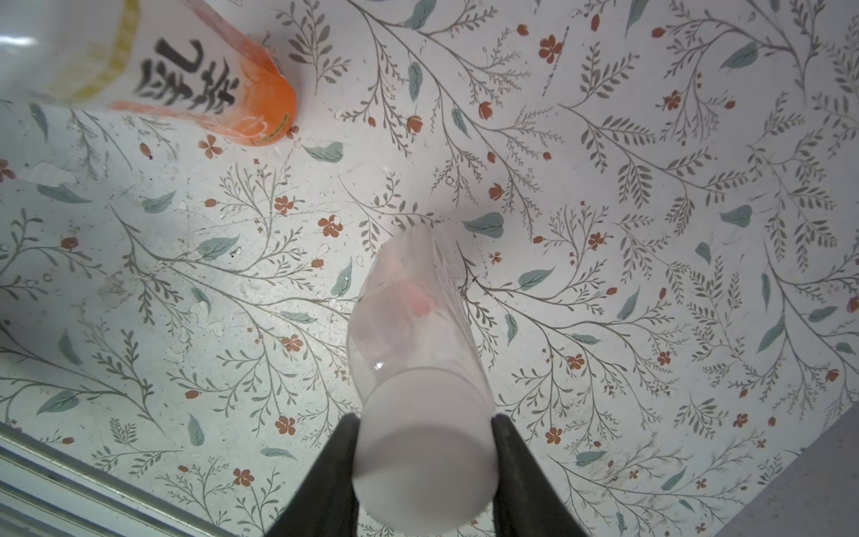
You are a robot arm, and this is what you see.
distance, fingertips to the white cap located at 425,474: 0.8 in
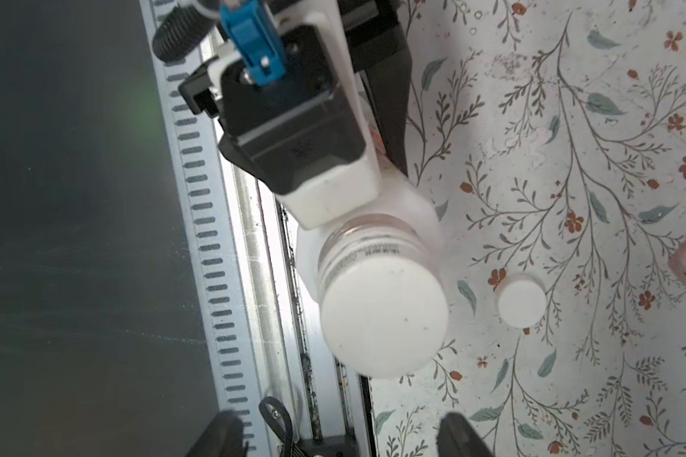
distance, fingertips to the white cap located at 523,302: 10.8 in
